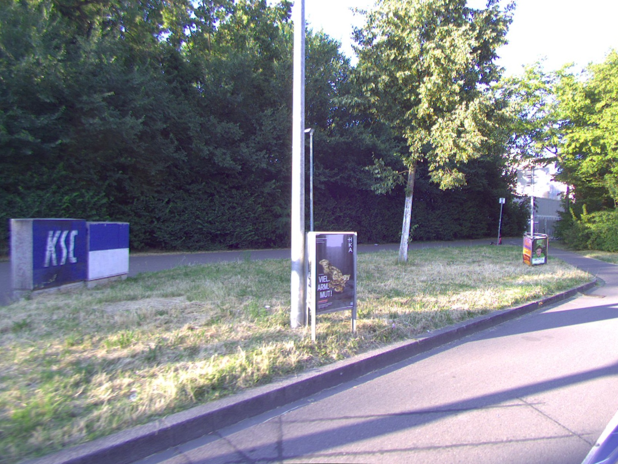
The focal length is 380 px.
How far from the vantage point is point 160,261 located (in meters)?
12.7

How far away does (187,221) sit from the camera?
16333 mm

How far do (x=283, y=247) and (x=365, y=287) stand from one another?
461 inches

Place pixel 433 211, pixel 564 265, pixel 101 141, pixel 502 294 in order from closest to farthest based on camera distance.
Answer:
pixel 502 294
pixel 564 265
pixel 101 141
pixel 433 211

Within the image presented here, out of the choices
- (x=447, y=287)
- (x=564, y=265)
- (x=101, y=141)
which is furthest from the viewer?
(x=101, y=141)

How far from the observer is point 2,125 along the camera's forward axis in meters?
11.5

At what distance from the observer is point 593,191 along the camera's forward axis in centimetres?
2335

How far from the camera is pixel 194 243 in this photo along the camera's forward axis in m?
16.7

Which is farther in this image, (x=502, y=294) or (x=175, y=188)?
(x=175, y=188)

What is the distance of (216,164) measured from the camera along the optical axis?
16.5m

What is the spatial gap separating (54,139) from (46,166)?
0.95 m

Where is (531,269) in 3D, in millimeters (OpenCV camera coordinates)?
(6478, 1060, 10861)

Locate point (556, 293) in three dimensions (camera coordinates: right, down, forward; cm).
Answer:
(517, 124, 779)

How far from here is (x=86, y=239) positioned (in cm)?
747

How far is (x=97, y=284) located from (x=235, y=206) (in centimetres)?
971

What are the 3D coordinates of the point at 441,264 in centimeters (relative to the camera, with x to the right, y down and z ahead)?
(404, 95, 1152)

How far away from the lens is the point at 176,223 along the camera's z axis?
16.1 metres

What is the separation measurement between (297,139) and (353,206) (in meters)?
17.4

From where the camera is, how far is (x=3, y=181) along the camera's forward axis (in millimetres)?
12431

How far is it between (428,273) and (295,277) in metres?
5.88

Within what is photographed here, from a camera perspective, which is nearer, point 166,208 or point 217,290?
point 217,290

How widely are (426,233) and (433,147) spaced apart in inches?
628
